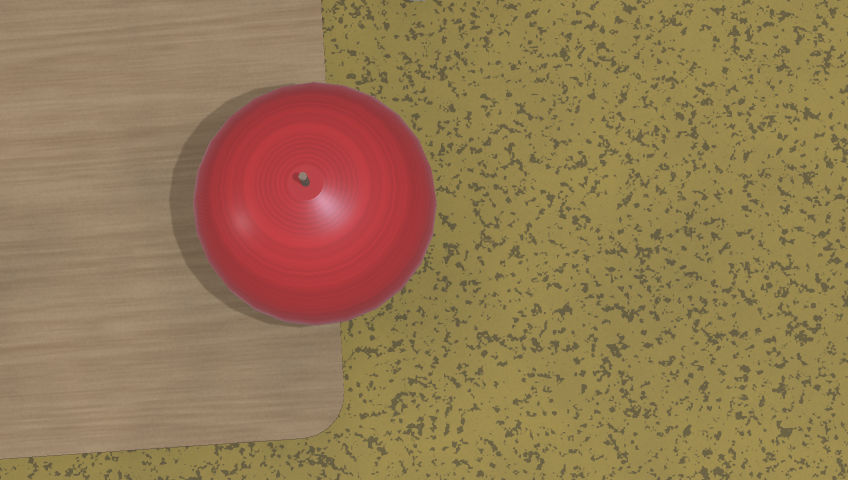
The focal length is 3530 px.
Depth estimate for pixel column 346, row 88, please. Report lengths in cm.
108.1 cm
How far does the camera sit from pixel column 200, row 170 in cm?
107.9 cm
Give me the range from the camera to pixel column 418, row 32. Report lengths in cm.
113.4 cm
